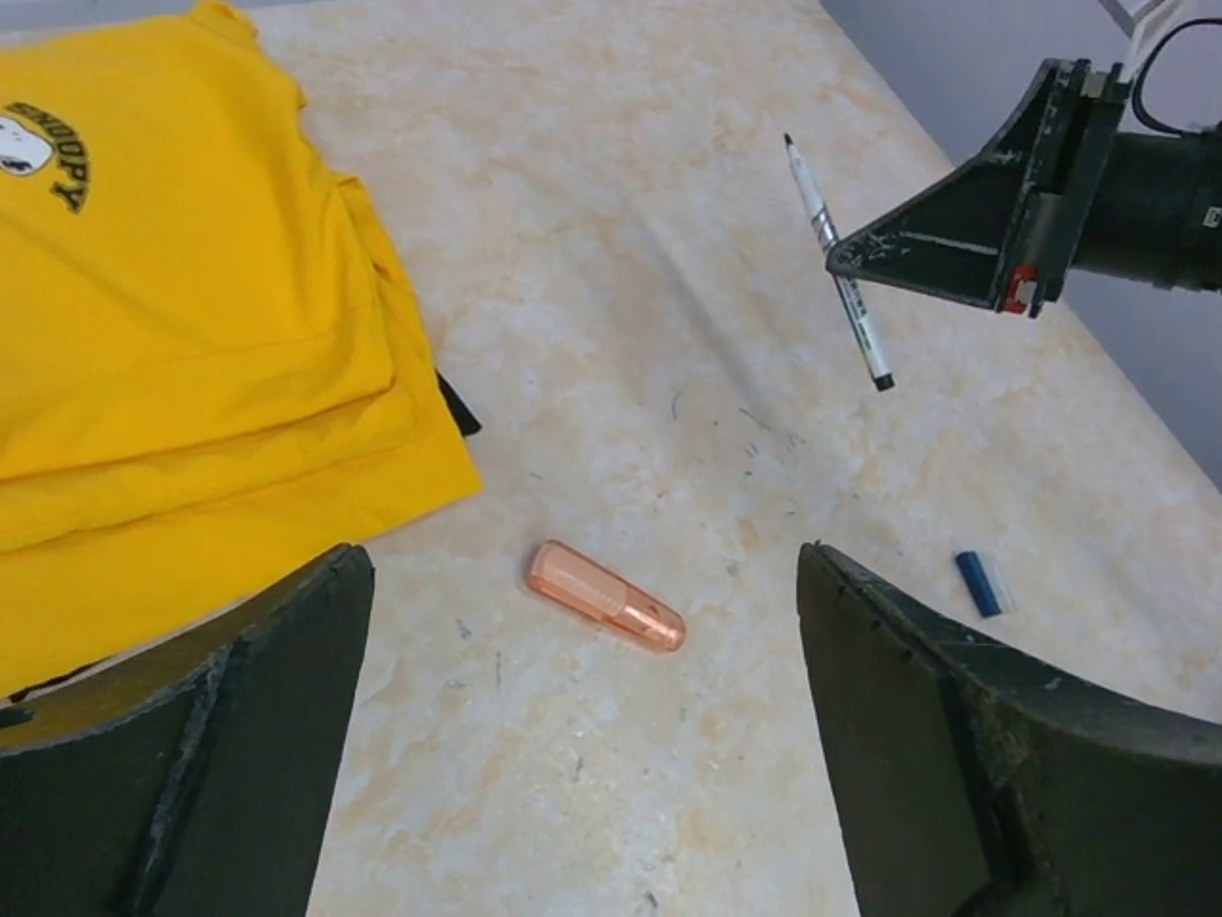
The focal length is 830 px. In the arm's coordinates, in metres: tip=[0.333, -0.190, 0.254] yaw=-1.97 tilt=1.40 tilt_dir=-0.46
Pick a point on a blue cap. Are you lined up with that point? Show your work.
Blue cap: pixel (976, 581)
Where the gripper would land if lowered straight down: (394, 771)
Offset right in the image ≈ 0.342 m
Offset up in the image ≈ 0.131 m
Image right, in the arm's axes = (cos(yaw), sin(yaw)) = (cos(-1.97), sin(-1.97)) = (-0.389, -0.921)
Image up, in the arm's axes = (-sin(yaw), cos(yaw)) = (0.921, -0.389)
Move = offset right × image right + offset up × image up = 0.342 × (-0.389, -0.921) + 0.131 × (0.921, -0.389) = (-0.012, -0.366) m
Goal = tip + move = (0.333, -0.190) + (-0.012, -0.366) = (0.321, -0.556) m
Distance to move = √((-0.012)² + (-0.366)²) = 0.366 m
Lined up (within 0.02 m)? 0.366 ≥ 0.02, so no
